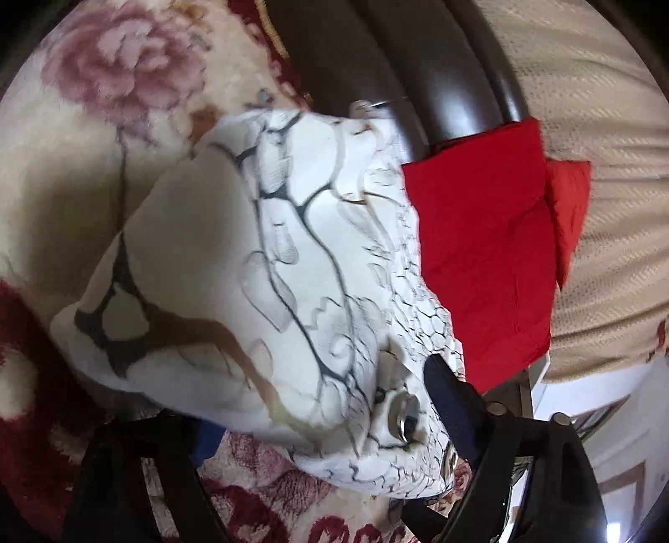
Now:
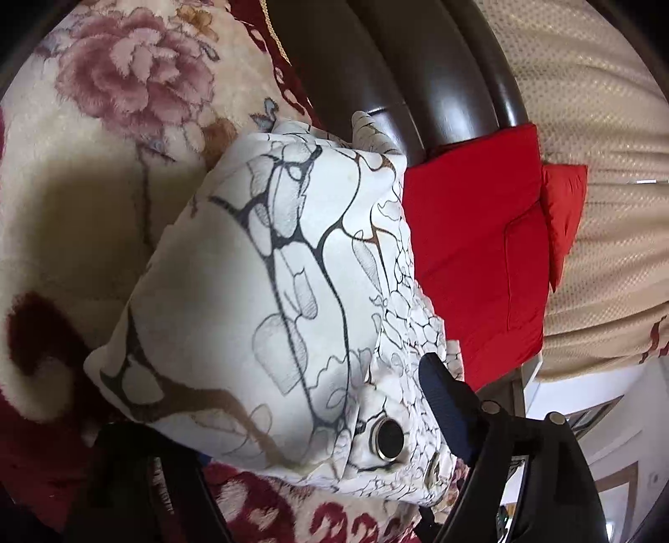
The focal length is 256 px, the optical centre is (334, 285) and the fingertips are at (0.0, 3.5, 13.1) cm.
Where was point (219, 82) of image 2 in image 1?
[211, 71]
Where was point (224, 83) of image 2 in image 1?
[216, 72]
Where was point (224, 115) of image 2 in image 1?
[215, 103]
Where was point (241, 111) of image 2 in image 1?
[234, 100]
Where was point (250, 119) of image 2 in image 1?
[242, 108]
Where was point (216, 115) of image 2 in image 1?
[206, 103]
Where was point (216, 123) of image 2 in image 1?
[205, 110]
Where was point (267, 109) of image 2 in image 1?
[262, 99]
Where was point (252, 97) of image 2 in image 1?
[246, 87]
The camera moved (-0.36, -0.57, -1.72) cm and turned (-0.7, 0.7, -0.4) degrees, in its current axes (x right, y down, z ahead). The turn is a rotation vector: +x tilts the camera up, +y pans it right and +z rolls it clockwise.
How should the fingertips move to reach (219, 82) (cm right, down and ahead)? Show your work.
Match in image 1: (211, 71)
Lens distortion: too large to triangulate
Depth by eye ~ 14.3 cm
Right of the camera ~ -9.4 cm
Down from the camera ~ -16.7 cm
Offset = (right, down, depth) - fingertips = (-9.4, -16.7, 14.3) - (0.0, 3.5, 13.1) = (-9.4, -20.2, 1.2) cm
Would the fingertips close on that exact spot? no
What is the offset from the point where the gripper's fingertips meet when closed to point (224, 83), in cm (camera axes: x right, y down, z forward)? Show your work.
Match in image 1: (216, 72)
Lens distortion: too large to triangulate
Depth by eye ~ 14.8 cm
Right of the camera ~ -9.2 cm
Down from the camera ~ -16.9 cm
Offset = (right, down, depth) - fingertips = (-9.2, -16.9, 14.8) - (0.0, 3.5, 13.1) = (-9.2, -20.4, 1.7) cm
Would the fingertips close on that exact spot? no
